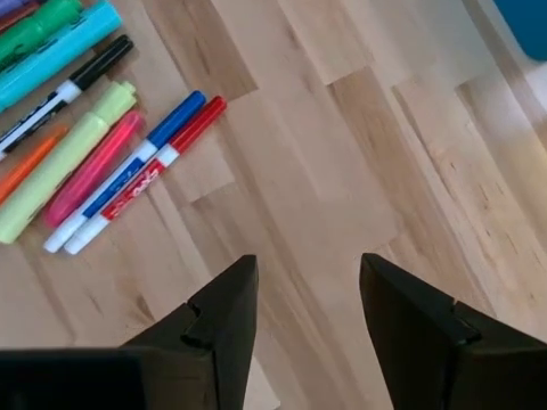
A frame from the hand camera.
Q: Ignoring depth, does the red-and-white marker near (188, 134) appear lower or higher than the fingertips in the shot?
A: The red-and-white marker near (188, 134) is higher in the shot.
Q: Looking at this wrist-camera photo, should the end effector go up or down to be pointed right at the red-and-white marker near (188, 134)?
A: The gripper should go up.
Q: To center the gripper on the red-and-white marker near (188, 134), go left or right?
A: left
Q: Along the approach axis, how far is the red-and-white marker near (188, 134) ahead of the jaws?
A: Roughly 5.9 inches.
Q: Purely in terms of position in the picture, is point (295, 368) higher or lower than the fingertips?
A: In the picture, point (295, 368) appears lower than the fingertips.
